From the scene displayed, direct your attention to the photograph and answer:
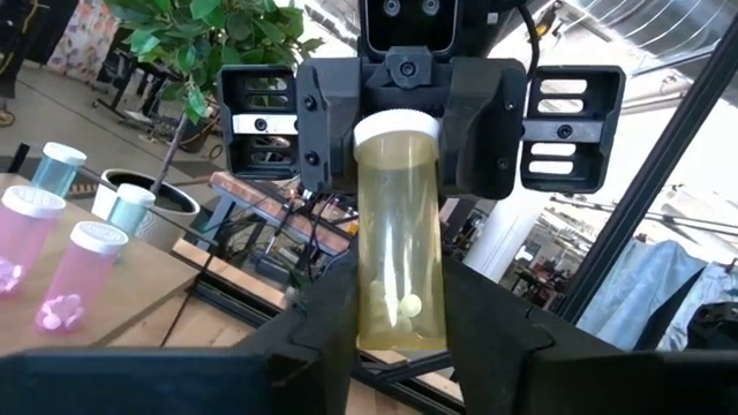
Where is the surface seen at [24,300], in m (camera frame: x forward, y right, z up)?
(0.217, -0.203, -0.053)

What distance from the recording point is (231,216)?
1.700 meters

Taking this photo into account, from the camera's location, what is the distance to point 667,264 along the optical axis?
2.465m

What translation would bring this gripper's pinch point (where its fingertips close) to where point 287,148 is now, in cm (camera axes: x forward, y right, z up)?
(6.5, -4.9, 4.8)

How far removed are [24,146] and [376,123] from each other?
421 mm

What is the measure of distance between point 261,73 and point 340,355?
138mm

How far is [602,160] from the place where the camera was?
169 millimetres

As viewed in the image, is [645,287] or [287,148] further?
[645,287]

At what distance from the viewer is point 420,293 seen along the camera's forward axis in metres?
0.094

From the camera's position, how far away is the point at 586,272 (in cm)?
60.6

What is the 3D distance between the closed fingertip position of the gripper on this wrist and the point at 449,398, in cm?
69.3

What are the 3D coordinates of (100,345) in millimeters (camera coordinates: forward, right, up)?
(223, -163, -81)

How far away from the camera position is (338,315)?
0.069 m

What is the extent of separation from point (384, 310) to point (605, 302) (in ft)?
10.865

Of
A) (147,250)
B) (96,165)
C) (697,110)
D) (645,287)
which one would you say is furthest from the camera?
(96,165)

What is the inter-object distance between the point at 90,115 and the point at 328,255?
4.324m

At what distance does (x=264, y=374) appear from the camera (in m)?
0.034

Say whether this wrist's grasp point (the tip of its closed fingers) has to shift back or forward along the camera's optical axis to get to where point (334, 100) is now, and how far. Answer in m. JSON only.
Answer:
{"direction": "forward", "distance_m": 0.039}

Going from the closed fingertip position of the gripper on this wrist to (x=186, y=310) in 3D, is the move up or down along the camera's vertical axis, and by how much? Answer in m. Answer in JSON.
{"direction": "down", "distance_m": 0.131}

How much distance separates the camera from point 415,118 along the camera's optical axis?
0.358 ft

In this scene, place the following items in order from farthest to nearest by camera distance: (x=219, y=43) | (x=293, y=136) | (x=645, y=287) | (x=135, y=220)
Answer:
(x=645, y=287) > (x=219, y=43) > (x=135, y=220) > (x=293, y=136)

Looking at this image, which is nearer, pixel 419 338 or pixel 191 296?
pixel 419 338

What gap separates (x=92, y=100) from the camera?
4.994 meters

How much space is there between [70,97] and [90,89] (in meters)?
0.960

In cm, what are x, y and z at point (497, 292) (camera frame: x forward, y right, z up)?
(8.2, 2.8, -1.8)

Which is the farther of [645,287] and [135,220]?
[645,287]

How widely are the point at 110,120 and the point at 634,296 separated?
5704 millimetres
